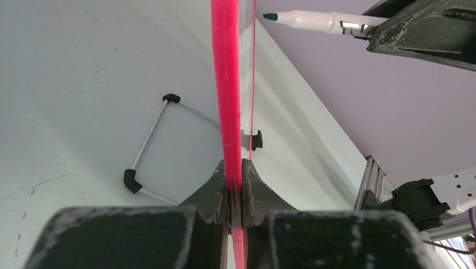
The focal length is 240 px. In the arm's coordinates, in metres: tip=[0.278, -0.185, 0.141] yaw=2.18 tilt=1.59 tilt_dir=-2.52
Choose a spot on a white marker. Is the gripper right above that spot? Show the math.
White marker: at (333, 22)
Going straight down, the gripper lands at: (149, 232)
Offset right in the picture ≈ -0.003 m
Offset up in the picture ≈ 0.039 m
Picture right, in the arm's axes = (cos(yaw), sin(yaw)) = (cos(2.18), sin(2.18)) = (-0.572, 0.820)
Picture up, in the arm's axes = (-sin(yaw), cos(yaw)) = (-0.820, -0.572)
Move = offset right × picture right + offset up × picture up = -0.003 × (-0.572, 0.820) + 0.039 × (-0.820, -0.572) = (-0.030, -0.025) m
Target = tip + move = (0.278, -0.185) + (-0.030, -0.025) = (0.248, -0.210) m
Distance to move = √((-0.030)² + (-0.025)²) = 0.039 m
Lined up (within 0.02 m)? 0.039 ≥ 0.02, so no
